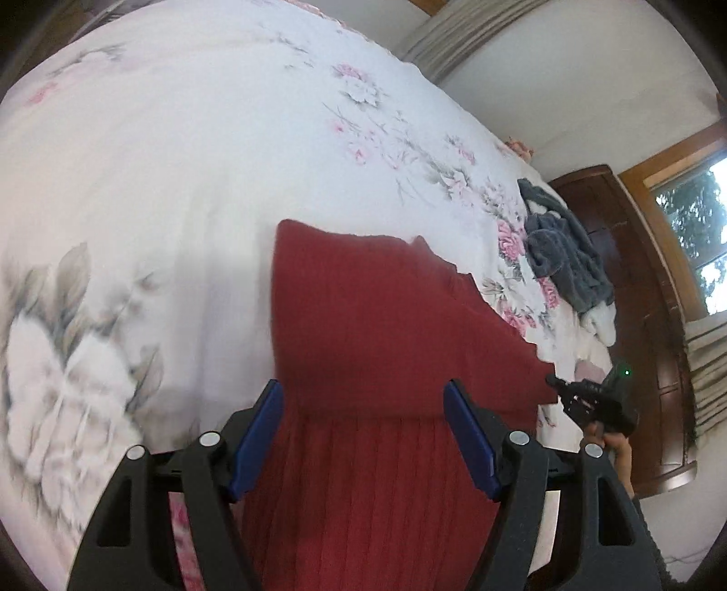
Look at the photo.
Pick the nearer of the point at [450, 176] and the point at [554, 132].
point at [450, 176]
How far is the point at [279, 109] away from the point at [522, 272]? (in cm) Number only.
62.6
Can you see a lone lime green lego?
no
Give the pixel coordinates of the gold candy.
can't see any gold candy
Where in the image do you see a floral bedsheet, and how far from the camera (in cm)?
[182, 182], 20.2 centimetres
